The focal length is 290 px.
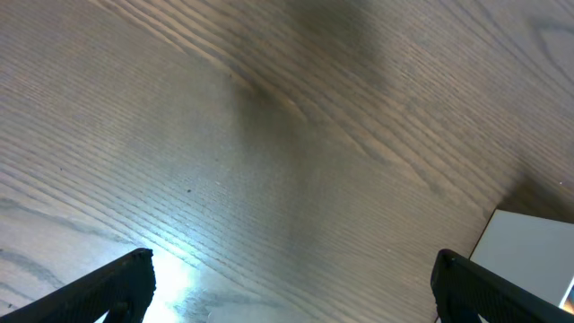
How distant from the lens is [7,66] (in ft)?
0.831

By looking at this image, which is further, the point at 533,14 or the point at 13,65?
the point at 533,14

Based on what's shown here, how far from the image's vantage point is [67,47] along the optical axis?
0.859ft

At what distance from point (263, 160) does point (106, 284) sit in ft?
0.738

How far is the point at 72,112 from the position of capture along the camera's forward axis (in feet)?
0.862

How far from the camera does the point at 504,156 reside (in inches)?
13.90

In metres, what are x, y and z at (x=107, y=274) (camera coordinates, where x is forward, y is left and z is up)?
(0.076, 0.048, -0.030)

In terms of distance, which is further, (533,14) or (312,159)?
(533,14)

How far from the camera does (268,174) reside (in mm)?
298

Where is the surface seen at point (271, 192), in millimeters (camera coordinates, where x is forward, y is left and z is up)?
(298, 18, -31)

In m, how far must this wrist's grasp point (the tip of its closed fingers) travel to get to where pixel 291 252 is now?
0.216

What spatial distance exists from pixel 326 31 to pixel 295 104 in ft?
0.281

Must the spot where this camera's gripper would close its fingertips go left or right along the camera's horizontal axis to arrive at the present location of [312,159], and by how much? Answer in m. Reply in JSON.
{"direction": "right", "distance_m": 0.026}

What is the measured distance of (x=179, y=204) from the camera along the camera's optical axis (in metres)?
0.281

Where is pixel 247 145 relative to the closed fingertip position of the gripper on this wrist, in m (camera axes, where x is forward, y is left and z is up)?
(0.198, 0.040, 0.050)

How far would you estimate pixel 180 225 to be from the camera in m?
0.281

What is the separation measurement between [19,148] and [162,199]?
0.424 ft

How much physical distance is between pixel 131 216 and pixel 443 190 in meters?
0.335

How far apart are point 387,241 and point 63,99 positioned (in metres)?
0.353

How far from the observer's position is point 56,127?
260 millimetres

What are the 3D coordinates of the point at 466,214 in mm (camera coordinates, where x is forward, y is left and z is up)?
(343, -211, -62)

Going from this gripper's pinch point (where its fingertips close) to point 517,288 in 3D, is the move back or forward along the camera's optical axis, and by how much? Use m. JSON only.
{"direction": "back", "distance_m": 0.029}

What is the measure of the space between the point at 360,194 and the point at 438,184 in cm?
9.8

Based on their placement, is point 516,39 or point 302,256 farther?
point 516,39

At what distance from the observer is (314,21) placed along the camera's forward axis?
0.306 meters
